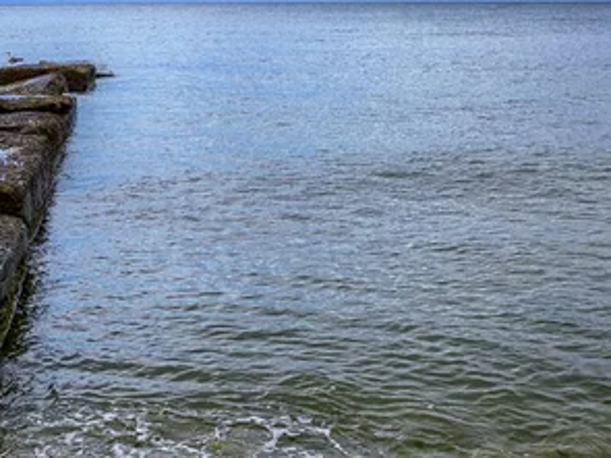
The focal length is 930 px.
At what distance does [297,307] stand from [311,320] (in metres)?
0.27

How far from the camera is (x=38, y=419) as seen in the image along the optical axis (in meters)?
4.84

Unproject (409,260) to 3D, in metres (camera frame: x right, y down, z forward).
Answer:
(0.85, 0.26, 7.92)

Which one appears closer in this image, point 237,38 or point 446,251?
point 446,251

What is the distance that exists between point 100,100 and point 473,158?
36.7 feet

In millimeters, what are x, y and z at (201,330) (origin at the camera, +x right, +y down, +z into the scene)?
(-691, 676, 6187)

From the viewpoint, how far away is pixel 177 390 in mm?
5273

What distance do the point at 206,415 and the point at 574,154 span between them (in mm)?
9884

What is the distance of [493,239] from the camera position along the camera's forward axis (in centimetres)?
865

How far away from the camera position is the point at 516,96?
74.7ft

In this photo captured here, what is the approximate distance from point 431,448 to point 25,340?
2.79 m

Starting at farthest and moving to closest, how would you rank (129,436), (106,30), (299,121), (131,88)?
(106,30), (131,88), (299,121), (129,436)

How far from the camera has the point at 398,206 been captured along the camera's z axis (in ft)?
33.0

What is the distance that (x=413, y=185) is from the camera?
11218 millimetres

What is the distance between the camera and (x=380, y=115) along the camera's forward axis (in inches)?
730

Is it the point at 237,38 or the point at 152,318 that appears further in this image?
the point at 237,38

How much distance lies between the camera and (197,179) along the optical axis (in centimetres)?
1157

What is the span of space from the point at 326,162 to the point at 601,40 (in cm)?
4985

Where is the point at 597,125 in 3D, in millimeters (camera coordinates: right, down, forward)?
(5073, -1821, 16904)

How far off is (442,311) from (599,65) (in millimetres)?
30069

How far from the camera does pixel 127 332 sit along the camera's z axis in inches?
242

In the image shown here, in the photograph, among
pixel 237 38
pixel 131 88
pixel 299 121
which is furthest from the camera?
pixel 237 38
